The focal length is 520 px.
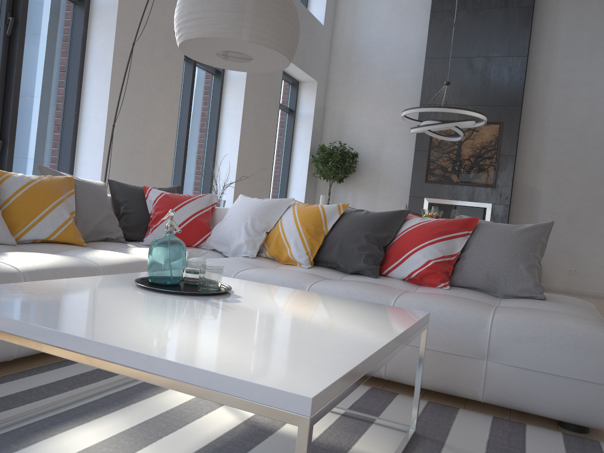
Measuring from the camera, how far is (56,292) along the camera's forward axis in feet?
4.86

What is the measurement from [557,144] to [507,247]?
5864 millimetres

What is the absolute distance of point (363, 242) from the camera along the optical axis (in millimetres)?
2982

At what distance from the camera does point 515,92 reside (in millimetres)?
7750

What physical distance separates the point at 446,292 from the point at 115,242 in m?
2.04

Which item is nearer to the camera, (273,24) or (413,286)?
(273,24)

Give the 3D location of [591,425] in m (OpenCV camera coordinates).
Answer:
(1.10, 0.76, 1.99)

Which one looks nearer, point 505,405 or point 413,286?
point 505,405

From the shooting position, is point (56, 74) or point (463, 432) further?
point (56, 74)

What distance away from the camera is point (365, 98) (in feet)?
29.5

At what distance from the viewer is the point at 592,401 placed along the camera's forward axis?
197cm

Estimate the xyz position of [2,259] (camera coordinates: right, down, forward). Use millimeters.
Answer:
(-1218, 136, 2128)

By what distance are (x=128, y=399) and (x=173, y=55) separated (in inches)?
172

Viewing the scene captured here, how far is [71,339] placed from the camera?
1.08 meters

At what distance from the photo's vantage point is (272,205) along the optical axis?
3375mm

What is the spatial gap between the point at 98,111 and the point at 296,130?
4655 mm

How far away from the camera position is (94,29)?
4801 millimetres

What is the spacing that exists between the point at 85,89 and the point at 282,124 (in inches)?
175

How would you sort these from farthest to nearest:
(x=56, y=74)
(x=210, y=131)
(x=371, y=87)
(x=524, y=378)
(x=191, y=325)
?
(x=371, y=87)
(x=210, y=131)
(x=56, y=74)
(x=524, y=378)
(x=191, y=325)

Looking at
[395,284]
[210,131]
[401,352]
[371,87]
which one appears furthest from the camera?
[371,87]

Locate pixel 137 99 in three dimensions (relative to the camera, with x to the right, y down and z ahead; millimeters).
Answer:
(-1588, -1224, 5038)

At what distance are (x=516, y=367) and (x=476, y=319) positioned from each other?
0.78 ft

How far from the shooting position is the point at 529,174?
7.94 meters
